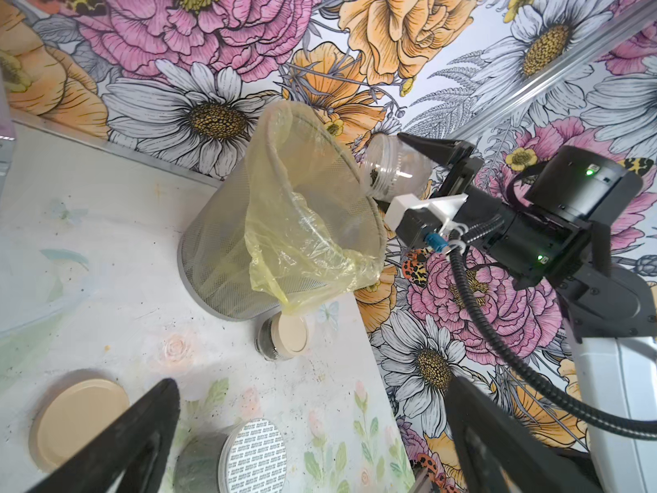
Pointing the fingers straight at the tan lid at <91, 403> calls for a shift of 25 centimetres to the left and 20 centimetres down.
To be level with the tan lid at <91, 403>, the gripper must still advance 13 centimetres.
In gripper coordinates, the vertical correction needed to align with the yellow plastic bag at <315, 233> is 4 centimetres down.
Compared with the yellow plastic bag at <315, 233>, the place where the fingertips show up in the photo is lower.
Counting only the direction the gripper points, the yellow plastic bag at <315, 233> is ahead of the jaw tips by 20 centimetres.
